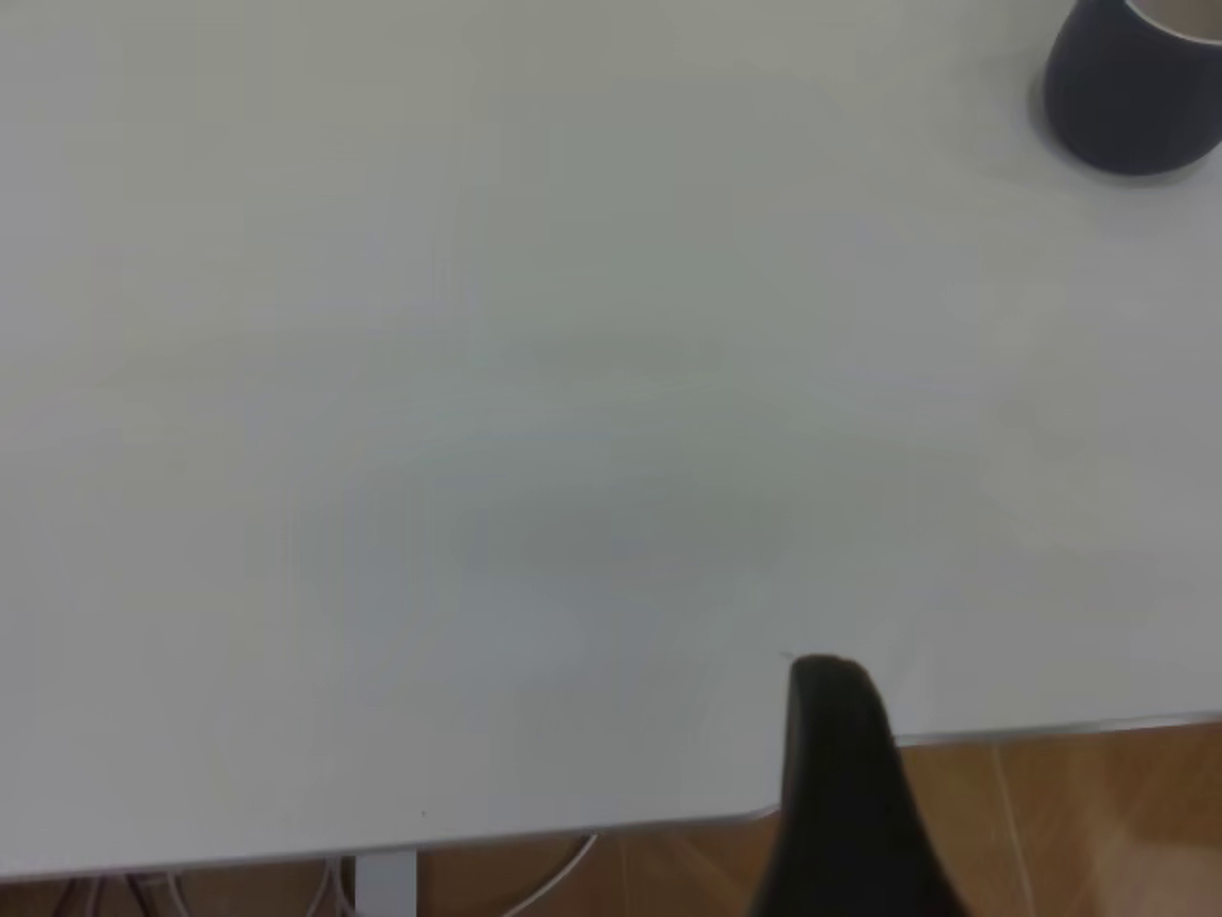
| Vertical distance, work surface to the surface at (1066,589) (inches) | 0 |
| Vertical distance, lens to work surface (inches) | 16 |
